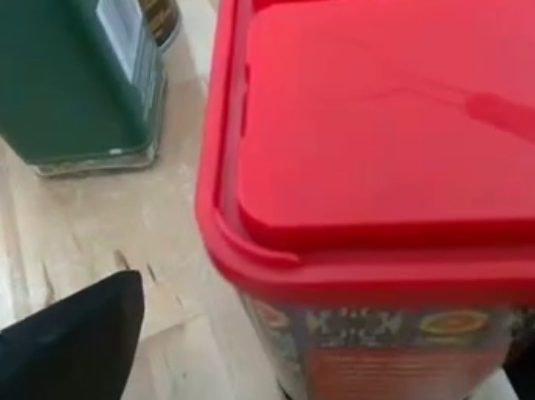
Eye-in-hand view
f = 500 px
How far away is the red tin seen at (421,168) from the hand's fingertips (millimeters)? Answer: About 61 mm from the red tin seen at (421,168).
